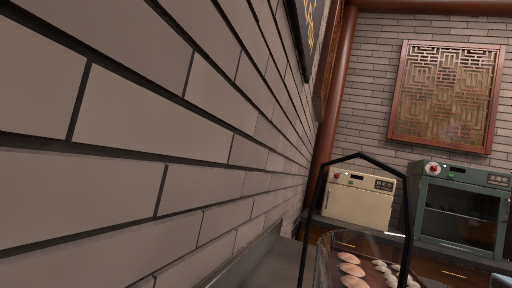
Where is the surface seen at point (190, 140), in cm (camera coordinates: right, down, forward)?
(-7.7, -0.4, 29.7)

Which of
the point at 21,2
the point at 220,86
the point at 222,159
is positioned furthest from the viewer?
the point at 222,159

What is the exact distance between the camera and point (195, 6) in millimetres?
260

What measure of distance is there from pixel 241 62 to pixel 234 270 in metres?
0.403

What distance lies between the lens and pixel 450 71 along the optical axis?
2.128 m

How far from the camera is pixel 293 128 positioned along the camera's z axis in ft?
3.438

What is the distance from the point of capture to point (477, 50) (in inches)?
81.55

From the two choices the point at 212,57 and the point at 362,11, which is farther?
the point at 362,11

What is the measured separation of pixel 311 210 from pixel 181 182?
20.3cm

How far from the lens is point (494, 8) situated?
203.1 centimetres

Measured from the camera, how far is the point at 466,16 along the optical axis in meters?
2.160

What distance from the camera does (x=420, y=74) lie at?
85.45 inches

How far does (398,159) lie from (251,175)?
2.005 meters

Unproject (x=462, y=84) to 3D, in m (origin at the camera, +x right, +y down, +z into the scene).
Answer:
(1.701, -0.490, 2.092)

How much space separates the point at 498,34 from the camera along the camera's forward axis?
2.080m

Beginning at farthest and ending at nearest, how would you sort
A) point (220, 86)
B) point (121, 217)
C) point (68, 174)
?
1. point (220, 86)
2. point (121, 217)
3. point (68, 174)

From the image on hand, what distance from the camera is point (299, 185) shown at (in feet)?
5.656

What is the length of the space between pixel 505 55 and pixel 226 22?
2727 millimetres

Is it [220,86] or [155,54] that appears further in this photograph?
[220,86]

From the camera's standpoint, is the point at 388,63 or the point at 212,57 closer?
the point at 212,57

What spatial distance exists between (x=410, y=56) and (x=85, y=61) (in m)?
2.629

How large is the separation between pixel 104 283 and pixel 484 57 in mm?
2851

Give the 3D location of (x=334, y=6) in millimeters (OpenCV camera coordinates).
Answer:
(440, -770, 1423)
